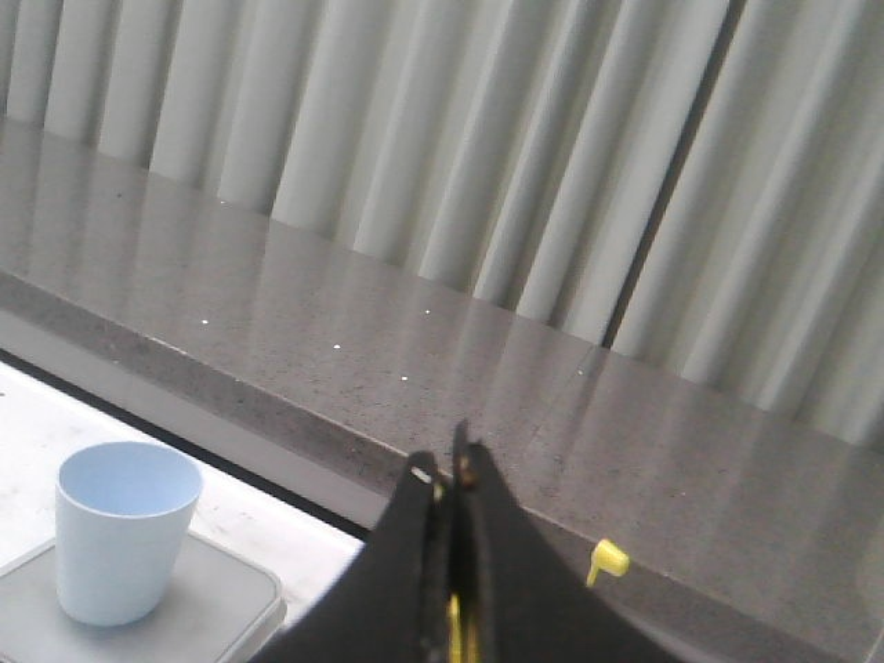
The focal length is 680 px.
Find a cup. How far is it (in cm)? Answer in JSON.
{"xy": [127, 496], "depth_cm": 40.1}
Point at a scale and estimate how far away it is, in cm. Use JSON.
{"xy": [223, 608], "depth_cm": 42.2}
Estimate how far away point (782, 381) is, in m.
1.065
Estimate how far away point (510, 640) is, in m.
0.063
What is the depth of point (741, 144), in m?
1.060
